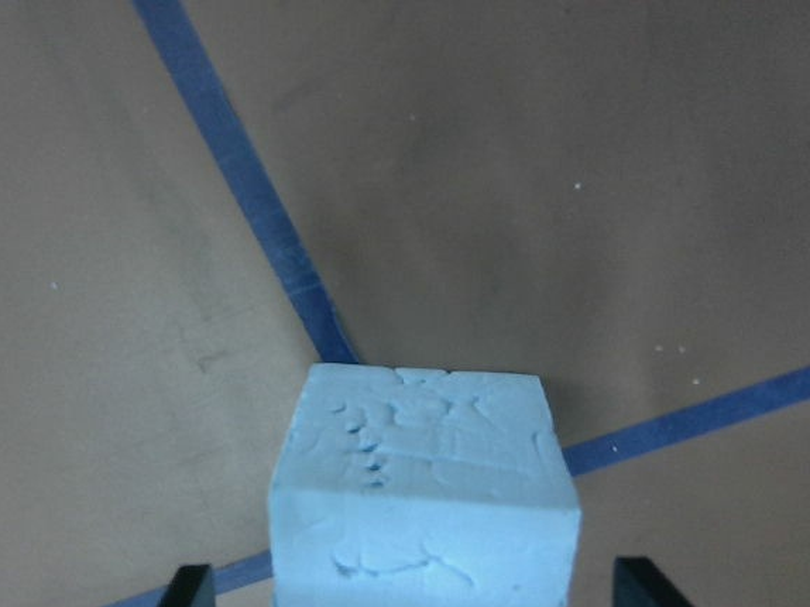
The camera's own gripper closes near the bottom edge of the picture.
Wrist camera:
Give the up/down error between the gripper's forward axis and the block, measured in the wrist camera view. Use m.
up: 0.032
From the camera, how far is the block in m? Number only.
0.123
